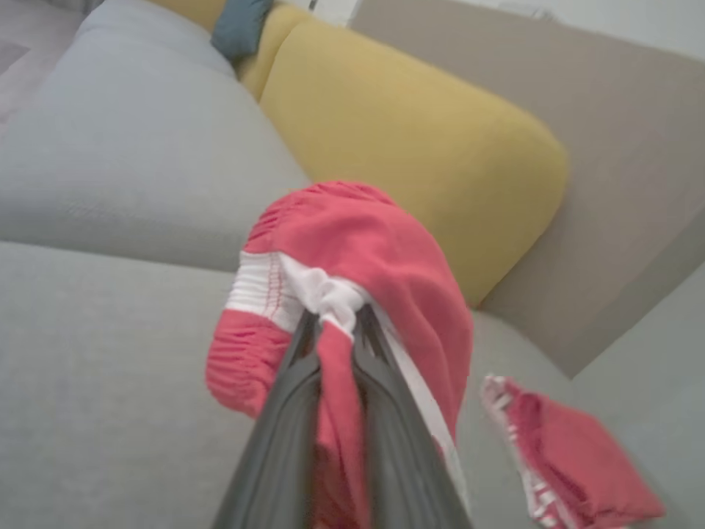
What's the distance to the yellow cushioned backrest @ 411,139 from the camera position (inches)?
26.4
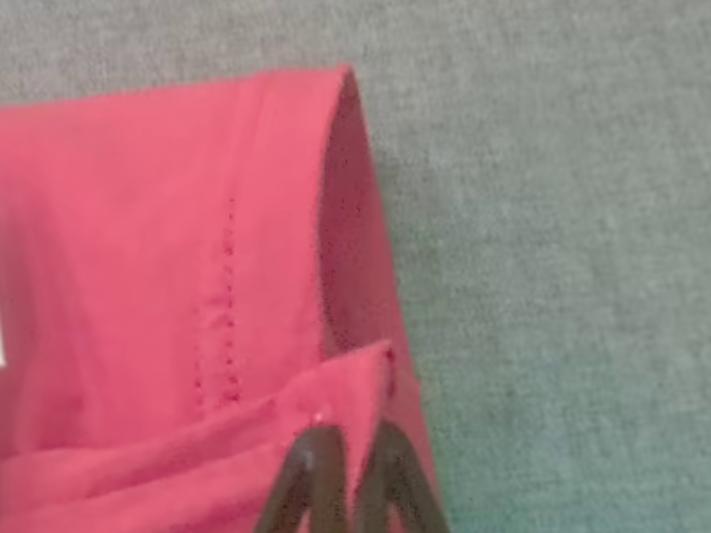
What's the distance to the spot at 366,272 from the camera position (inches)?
5.6
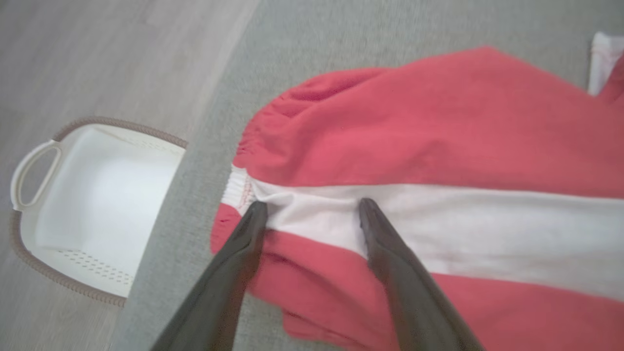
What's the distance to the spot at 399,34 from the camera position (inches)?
5.4
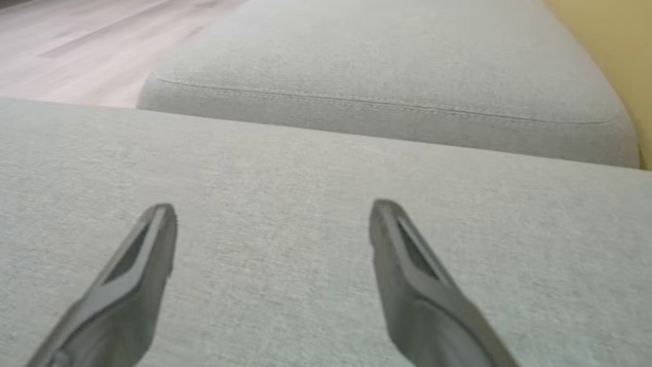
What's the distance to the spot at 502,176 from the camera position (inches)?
11.7
